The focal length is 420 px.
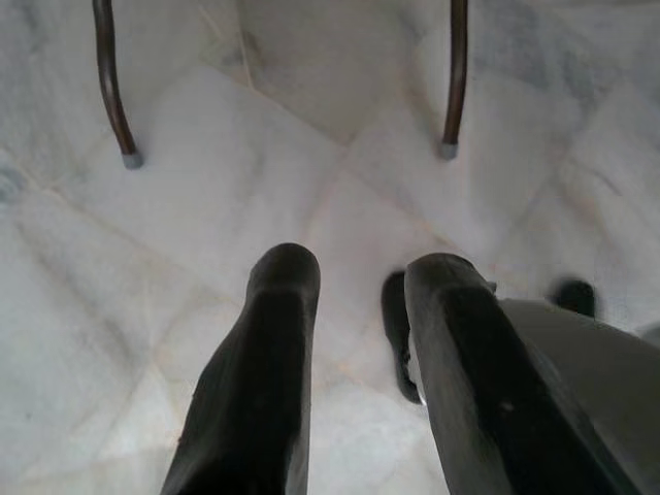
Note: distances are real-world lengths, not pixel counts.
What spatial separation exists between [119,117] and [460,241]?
497 millimetres

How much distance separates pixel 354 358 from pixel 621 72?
0.573 metres

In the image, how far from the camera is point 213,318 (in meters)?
0.618

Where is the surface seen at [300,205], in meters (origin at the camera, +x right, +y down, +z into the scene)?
(-0.047, -0.060, 0.615)

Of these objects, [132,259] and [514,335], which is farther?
[132,259]

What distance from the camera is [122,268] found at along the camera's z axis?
61.8 cm

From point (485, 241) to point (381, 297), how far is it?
173mm

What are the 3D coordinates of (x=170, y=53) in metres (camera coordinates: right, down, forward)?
(-0.237, -0.284, 0.611)

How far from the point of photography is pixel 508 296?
61.8 cm

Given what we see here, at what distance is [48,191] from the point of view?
616 mm

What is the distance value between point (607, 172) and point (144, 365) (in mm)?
741

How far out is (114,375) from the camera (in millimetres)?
622

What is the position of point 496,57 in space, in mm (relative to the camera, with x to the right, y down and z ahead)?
(239, -277, 609)

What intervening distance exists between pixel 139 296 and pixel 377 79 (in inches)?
18.64

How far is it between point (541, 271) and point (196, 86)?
1.890 feet

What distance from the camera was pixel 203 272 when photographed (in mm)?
617

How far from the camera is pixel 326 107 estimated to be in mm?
613

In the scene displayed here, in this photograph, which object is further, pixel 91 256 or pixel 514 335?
pixel 91 256

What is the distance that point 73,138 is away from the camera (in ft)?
2.015

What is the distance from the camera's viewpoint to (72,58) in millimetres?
612

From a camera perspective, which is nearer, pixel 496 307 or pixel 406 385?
pixel 496 307
